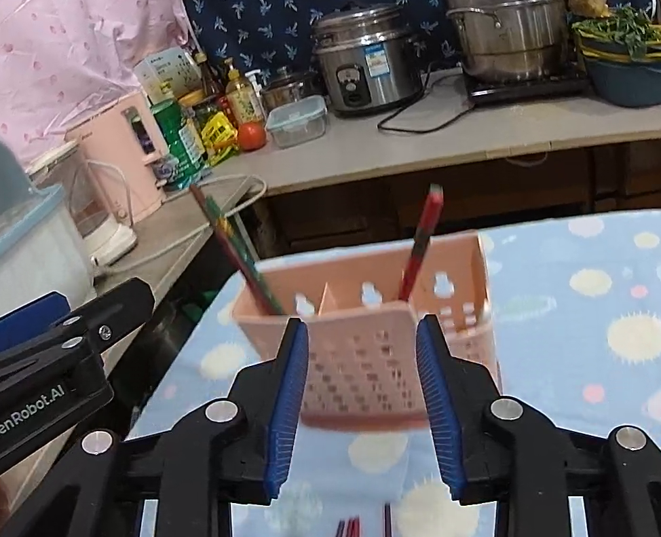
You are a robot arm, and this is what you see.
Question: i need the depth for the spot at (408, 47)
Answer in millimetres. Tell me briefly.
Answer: The spot at (408, 47) appears at a camera distance of 906 millimetres.

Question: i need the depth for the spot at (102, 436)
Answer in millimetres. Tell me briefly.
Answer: The spot at (102, 436) appears at a camera distance of 71 millimetres.

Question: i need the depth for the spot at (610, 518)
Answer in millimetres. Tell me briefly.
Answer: The spot at (610, 518) appears at a camera distance of 54 millimetres.

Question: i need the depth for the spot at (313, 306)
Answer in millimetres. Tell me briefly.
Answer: The spot at (313, 306) appears at a camera distance of 358 millimetres.

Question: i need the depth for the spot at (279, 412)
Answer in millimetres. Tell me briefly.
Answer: The spot at (279, 412) appears at a camera distance of 86 millimetres.

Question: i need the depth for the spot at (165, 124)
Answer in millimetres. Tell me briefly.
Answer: The spot at (165, 124) appears at a camera distance of 864 millimetres.

